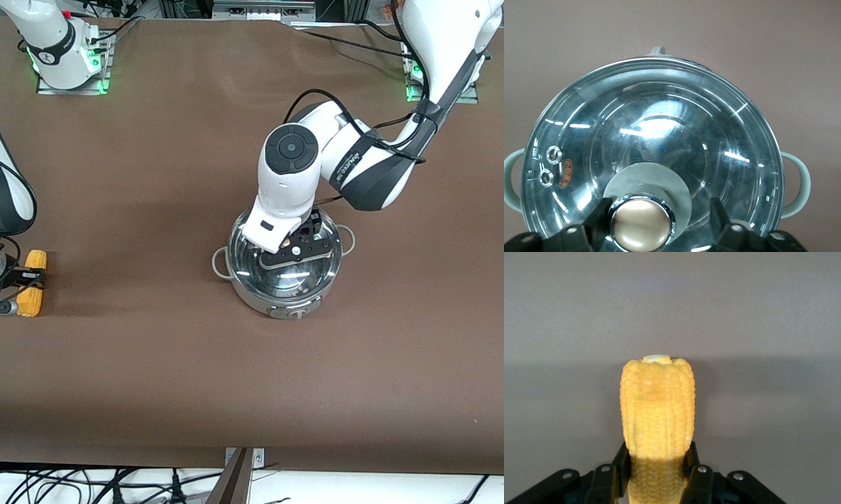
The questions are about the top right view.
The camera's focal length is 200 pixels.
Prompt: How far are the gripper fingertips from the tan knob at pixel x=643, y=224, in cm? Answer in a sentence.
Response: The straight-line distance between the gripper tips and the tan knob at pixel x=643, y=224 is 3.6 centimetres.

